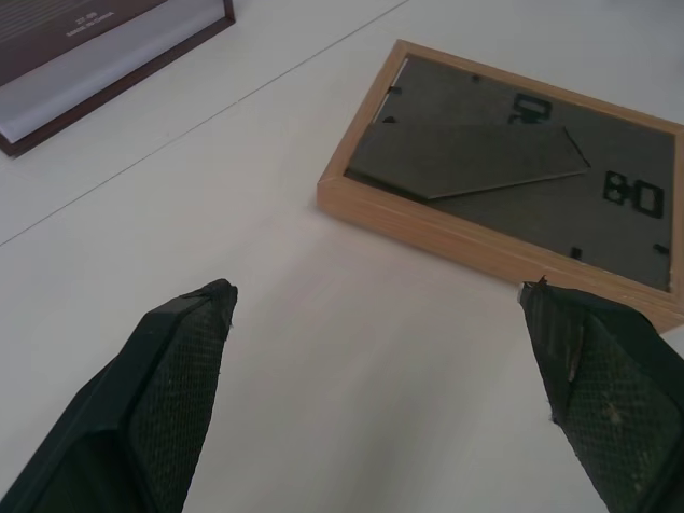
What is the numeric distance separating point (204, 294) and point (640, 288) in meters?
0.176

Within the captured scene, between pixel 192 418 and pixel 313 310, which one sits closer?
pixel 192 418

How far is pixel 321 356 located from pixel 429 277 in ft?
0.205

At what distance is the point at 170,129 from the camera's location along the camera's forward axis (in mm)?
228

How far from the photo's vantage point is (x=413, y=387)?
0.174 m

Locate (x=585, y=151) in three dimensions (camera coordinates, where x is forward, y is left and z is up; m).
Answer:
(0.210, -0.121, 0.053)

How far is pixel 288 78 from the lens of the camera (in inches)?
9.90

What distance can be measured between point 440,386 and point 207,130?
17.5cm

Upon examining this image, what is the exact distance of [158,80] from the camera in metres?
0.242

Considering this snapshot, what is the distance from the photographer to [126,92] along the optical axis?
23.6 centimetres

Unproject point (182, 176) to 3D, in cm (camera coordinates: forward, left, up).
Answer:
(21.4, 8.0, 4.1)

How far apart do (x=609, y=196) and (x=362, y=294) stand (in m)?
0.125

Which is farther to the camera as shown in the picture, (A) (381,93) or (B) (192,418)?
(A) (381,93)

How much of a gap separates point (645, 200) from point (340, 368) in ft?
0.533

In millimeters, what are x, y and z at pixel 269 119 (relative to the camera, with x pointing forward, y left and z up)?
(235, 40, 76)

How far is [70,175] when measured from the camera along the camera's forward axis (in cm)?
20.9

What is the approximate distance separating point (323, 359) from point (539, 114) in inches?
6.56

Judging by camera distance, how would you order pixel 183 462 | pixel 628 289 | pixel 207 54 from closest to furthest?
pixel 183 462, pixel 628 289, pixel 207 54

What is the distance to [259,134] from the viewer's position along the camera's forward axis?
230 millimetres

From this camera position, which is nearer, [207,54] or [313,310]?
[313,310]

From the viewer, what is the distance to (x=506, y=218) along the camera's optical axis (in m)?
0.188

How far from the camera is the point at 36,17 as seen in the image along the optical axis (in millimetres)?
199

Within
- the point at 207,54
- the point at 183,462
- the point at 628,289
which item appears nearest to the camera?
the point at 183,462
